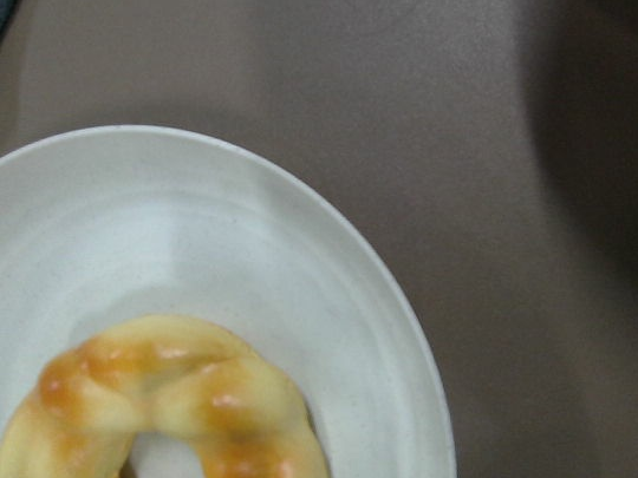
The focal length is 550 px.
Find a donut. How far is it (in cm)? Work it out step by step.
Position in the image: (177, 377)
Opposite edges: (23, 401), (304, 401)
Size in the image = 304 - 23 = 281 px
Actual size: about 8.8 cm
Distance = focal length * actual size / size in the image = 550 * 8.8 / 281 = 17.2 cm
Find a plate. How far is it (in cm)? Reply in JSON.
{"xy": [130, 222], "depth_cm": 18.7}
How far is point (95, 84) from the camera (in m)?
0.200
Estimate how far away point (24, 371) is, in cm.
19.7
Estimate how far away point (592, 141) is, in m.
0.168
